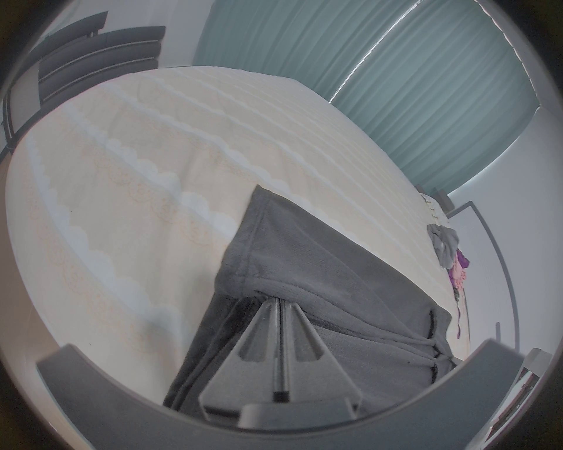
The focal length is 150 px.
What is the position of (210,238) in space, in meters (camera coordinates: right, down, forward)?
(-0.050, 0.009, 0.104)

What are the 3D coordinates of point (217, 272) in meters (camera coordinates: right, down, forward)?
(-0.042, 0.031, 0.096)

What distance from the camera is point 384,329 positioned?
0.145 m

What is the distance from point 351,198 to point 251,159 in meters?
0.171

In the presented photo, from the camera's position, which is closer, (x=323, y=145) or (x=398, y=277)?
(x=398, y=277)

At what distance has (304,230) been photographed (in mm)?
154

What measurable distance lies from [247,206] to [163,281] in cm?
8.7

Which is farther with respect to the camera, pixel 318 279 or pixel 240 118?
pixel 240 118

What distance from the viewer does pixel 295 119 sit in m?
0.303

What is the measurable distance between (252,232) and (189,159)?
92 mm

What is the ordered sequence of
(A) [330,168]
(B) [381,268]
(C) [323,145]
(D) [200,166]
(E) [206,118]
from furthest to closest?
(C) [323,145] → (A) [330,168] → (B) [381,268] → (E) [206,118] → (D) [200,166]

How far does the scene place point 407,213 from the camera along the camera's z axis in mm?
421

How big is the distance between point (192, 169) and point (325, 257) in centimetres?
15.3

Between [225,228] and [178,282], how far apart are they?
50 millimetres

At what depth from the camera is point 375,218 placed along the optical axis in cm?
25.7

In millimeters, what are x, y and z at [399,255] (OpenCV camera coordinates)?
(232, 57, 248)

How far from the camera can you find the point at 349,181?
0.269 meters

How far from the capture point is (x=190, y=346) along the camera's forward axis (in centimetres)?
6.6

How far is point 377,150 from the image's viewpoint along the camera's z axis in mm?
804

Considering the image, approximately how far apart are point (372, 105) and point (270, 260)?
1.655 metres

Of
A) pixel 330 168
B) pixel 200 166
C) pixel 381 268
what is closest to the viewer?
pixel 200 166

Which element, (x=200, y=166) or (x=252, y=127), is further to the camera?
(x=252, y=127)

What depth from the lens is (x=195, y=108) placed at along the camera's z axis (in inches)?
6.46
